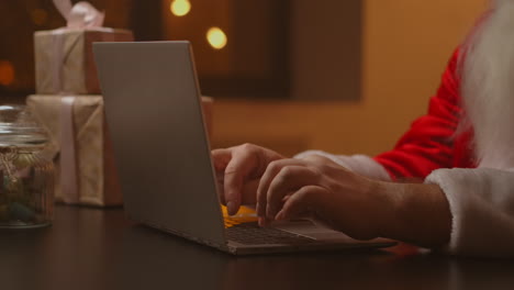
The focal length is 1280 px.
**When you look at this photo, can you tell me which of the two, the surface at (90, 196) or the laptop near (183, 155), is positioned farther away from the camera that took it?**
The surface at (90, 196).

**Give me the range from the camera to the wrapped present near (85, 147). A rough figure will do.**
1.7 m.

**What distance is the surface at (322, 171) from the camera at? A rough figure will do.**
1.3 m.

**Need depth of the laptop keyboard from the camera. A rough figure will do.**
1.3 m.

